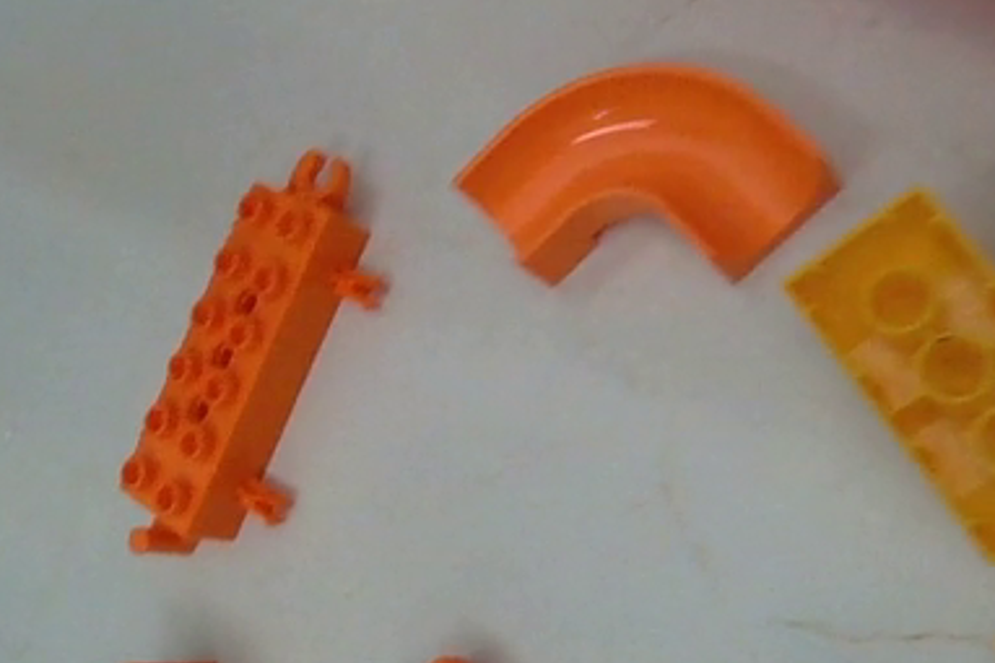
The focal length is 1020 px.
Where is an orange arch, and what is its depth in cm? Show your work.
Position in the image: (653, 167)
Edges: (541, 276), (748, 91)
Apparent size = sqrt((748 - 541)**2 + (276 - 91)**2) = 278 px
Physical size ~ 6.3 cm
Distance from the camera = focal length * physical size / apparent size = 1020 * 6.3 / 278 = 23.1 cm
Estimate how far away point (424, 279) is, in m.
0.272
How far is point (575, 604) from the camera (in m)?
0.230
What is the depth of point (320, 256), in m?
0.273
